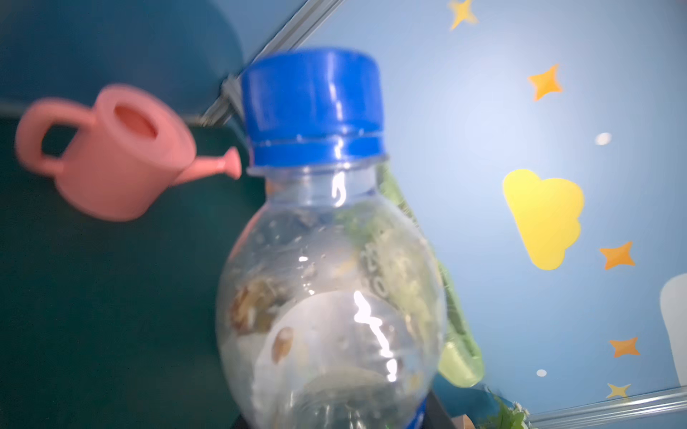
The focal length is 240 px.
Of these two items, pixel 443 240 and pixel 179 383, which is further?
pixel 443 240

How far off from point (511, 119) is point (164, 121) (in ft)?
1.952

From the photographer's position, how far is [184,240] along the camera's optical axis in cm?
36.5

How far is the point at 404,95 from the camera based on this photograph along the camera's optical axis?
511mm

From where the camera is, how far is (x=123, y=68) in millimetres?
354

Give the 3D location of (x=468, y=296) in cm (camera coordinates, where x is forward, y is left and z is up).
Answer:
(64.7, -35.0, -15.0)

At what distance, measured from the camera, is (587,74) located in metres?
0.435

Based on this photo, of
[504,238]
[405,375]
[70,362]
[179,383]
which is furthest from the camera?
[504,238]

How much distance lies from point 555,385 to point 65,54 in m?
1.192

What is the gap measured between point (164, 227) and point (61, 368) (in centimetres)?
18.0

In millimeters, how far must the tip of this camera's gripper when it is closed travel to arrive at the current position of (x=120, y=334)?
288

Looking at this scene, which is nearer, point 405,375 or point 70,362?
point 405,375

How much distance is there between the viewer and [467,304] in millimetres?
656

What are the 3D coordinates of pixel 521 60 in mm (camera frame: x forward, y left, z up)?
(448, -340, 306)

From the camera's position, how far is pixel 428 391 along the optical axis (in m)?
0.072

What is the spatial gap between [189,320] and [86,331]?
10.0 centimetres

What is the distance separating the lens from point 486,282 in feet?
2.036

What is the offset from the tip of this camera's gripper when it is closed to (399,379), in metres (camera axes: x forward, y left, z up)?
(-0.034, -0.016, 0.018)

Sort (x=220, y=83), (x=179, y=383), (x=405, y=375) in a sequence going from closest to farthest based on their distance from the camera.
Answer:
(x=405, y=375) → (x=179, y=383) → (x=220, y=83)

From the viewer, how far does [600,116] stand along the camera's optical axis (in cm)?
45.0

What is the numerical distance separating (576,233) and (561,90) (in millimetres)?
284

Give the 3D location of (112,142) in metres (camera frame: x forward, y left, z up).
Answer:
(0.237, 0.221, 0.087)

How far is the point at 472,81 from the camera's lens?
475 millimetres

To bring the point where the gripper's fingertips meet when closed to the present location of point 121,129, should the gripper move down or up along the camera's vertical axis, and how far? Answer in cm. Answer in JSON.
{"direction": "up", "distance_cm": 15.1}

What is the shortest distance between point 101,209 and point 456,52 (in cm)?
61.6

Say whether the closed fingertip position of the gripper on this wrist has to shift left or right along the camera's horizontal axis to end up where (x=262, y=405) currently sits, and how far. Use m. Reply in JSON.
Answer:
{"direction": "left", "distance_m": 0.019}

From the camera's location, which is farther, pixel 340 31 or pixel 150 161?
pixel 340 31
